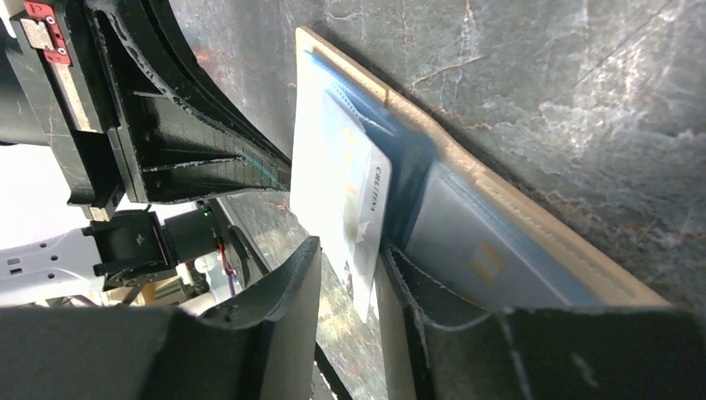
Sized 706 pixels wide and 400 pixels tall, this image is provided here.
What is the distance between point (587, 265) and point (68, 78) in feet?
0.571

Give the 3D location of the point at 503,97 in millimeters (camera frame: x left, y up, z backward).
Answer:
(-38, 26, -90)

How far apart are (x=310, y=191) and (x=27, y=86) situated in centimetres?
11.5

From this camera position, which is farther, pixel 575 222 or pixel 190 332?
pixel 575 222

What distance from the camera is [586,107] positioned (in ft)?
0.244

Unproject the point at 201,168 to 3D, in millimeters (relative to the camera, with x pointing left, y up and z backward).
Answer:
(81, 18, -193)

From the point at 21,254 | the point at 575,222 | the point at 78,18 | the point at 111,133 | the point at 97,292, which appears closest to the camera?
the point at 575,222

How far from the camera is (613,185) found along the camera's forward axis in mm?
75

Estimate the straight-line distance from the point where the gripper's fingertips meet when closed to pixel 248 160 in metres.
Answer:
0.079

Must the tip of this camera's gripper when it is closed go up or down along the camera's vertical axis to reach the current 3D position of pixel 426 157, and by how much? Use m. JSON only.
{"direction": "up", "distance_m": 0.031}

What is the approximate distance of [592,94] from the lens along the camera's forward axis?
7.3cm

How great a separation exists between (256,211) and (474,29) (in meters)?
0.274

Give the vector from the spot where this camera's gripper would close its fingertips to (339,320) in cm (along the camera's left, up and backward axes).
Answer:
(0.7, -6.1, -8.7)

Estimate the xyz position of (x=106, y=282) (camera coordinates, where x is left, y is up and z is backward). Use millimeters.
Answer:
(267, -89, -388)

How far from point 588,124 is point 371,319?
5.79 inches

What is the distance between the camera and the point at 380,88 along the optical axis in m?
0.121

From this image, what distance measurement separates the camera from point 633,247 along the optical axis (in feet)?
0.246

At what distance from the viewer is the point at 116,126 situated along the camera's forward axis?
15.3 cm

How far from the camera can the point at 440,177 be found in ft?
0.358

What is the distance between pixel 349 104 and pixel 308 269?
2.50 inches

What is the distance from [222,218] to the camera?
46.3 centimetres

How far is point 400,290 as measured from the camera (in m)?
0.087

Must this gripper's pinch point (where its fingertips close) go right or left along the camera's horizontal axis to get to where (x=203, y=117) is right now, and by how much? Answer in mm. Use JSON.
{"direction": "left", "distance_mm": 67}

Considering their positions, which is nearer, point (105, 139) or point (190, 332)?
point (190, 332)

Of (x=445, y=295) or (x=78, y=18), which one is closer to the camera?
(x=445, y=295)

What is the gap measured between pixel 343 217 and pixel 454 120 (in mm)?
68

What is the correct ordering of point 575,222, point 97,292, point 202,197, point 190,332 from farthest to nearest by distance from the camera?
point 97,292
point 202,197
point 575,222
point 190,332
